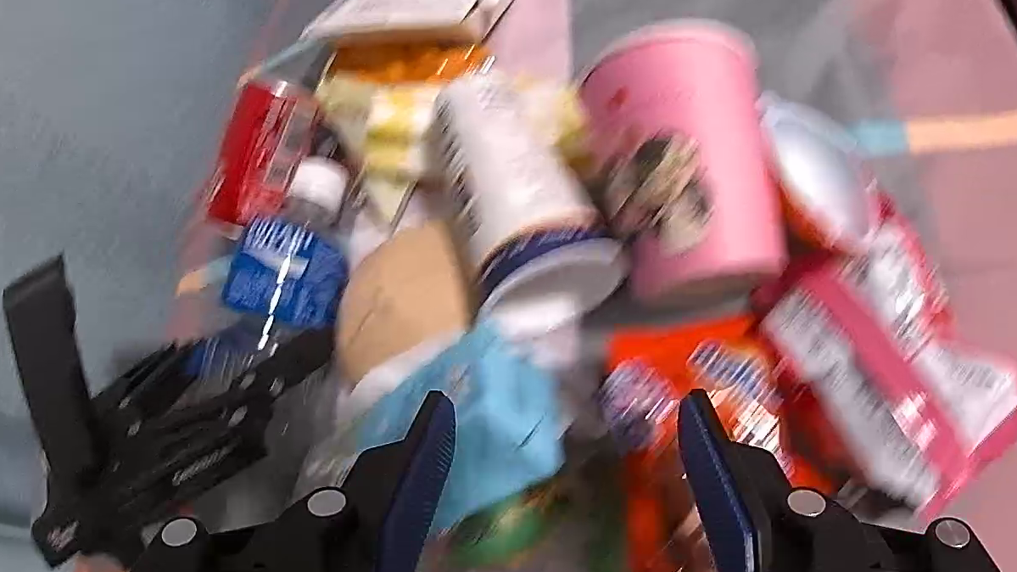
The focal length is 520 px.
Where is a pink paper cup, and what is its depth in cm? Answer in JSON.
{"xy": [669, 99], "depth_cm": 16.3}
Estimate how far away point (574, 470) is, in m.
0.17
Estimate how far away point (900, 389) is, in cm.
13.4
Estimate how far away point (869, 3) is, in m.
0.21
